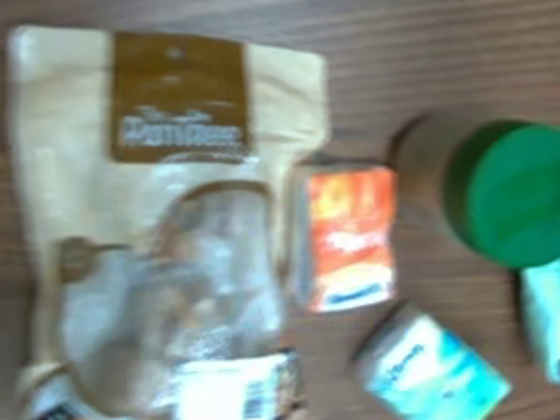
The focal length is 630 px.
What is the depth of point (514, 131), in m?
0.274
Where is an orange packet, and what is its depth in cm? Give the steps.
Pixel: (350, 197)
Endpoints: (345, 308), (348, 170)
Size in pixels = sqrt((348 - 345)^2 + (308 - 170)^2) = 138 px
Real size ≈ 7.2 cm
Depth = focal length * real size / size in pixels = 630 * 7.2 / 138 = 32.9 cm
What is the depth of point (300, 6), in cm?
32.9
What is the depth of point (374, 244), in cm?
32.6
